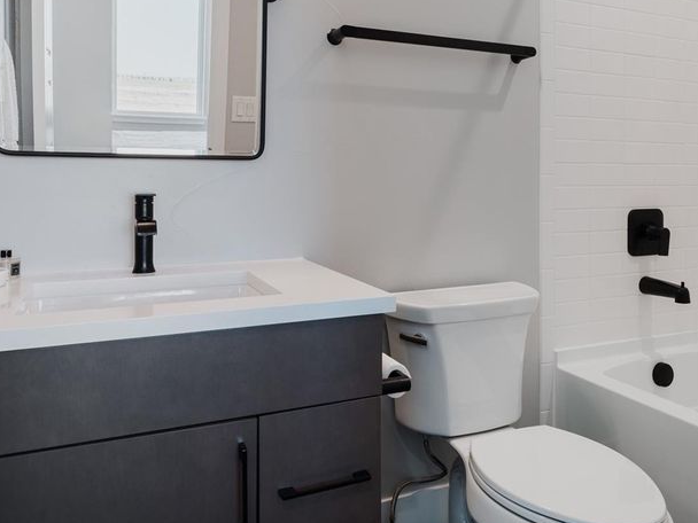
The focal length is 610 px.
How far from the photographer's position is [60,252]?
4.72ft

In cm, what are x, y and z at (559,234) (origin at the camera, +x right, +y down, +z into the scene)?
(69, -9, 195)

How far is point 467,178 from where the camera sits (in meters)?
1.82

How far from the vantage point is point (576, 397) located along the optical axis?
189cm

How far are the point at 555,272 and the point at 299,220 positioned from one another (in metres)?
0.88

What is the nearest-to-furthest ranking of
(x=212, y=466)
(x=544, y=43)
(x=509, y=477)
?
(x=212, y=466) → (x=509, y=477) → (x=544, y=43)

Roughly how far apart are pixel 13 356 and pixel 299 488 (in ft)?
1.67

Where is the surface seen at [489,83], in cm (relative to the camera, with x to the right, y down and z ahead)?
(43, -54, 182)

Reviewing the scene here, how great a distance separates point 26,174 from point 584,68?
164cm

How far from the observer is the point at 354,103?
1.67 meters

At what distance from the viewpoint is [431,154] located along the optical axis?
177 cm

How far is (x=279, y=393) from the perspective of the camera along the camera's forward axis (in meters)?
1.09

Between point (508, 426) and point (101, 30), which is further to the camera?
point (508, 426)

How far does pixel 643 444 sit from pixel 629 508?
21.6 inches

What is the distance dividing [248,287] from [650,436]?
3.70ft

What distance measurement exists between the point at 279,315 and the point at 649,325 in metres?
1.57

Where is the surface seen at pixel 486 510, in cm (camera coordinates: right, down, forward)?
(29, 52, 127)

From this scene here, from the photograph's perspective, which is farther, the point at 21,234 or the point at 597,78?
the point at 597,78

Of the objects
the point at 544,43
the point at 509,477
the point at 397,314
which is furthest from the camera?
the point at 544,43

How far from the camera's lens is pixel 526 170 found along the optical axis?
1.89m

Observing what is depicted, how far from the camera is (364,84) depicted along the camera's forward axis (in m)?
1.68

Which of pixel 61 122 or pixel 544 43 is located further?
pixel 544 43

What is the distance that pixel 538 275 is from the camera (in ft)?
6.33
